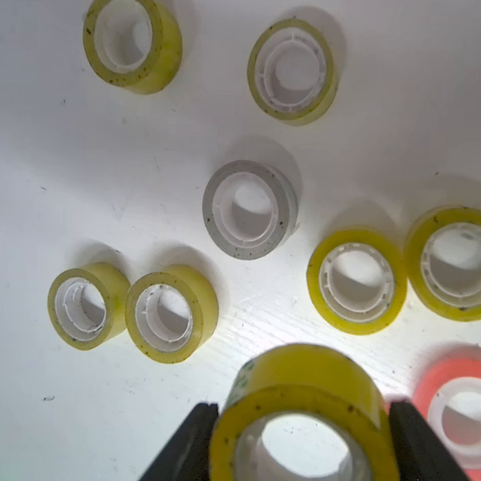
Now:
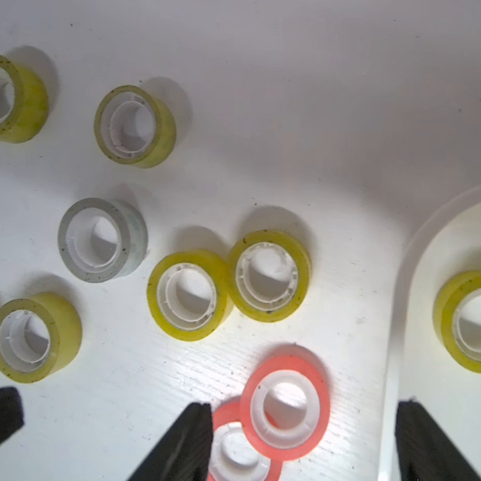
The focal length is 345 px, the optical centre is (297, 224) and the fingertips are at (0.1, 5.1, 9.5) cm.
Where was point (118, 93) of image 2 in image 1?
[278, 30]
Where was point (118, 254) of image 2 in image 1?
[274, 227]
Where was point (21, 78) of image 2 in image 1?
[159, 13]
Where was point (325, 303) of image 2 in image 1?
out of view
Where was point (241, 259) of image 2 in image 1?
[429, 241]
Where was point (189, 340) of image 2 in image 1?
[355, 333]
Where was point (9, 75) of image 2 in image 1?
[146, 11]
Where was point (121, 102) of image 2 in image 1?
[279, 42]
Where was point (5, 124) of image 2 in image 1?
[142, 70]
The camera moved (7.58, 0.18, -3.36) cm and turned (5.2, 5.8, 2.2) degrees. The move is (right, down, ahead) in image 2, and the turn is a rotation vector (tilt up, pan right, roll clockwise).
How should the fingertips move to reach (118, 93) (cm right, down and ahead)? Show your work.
In image 1: (278, 30)
Lens distortion: small
Corrected for the turn = (278, 30) rotated by (-5.2, -5.8, -2.2) degrees = (238, 69)
Shift in x = 238 - 118 = 120 px
Pixels from centre = 238 - 297 = -59 px
Depth = (focal length * move right - pixels from centre * move ahead) / shift = (345 * 7.58 - (-59) * (-3.36)) / 120 = (2615.1 - 198.24) / 120 = 2416.86 / 120 = 20.1 cm
Right of the camera ≈ -10.4 cm
Down from the camera ≈ -7.1 cm
Offset = (right, down, depth) - fingertips = (-10.4, -7.1, 20.1) - (0.1, 5.1, 9.5) = (-10.5, -12.2, 10.6) cm
Between the fingers? no
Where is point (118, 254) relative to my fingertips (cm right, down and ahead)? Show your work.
In image 1: (274, 227)
Lens distortion: small
Corrected for the turn = (274, 227) rotated by (-5.2, -5.8, -2.2) degrees = (239, 260)
Shift in x = 239 - 118 = 121 px
Pixels from centre = 239 - 297 = -58 px
Depth = (focal length * move right - pixels from centre * move ahead) / shift = (345 * 7.58 - (-58) * (-3.36)) / 121 = (2615.1 - 194.88) / 121 = 2420.22 / 121 = 20.0 cm
Right of the camera = (x - centre x) * depth / focal length = (118 - 297) * 20.0 / 345 = -10.4 cm
Down from the camera = (y - centre y) * depth / focal length = (254 - 224) * 20.0 / 345 = 1.7 cm
Offset = (right, down, depth) - fingertips = (-10.4, 1.7, 20.0) - (0.1, 5.1, 9.5) = (-10.5, -3.4, 10.5) cm
Between the fingers? no
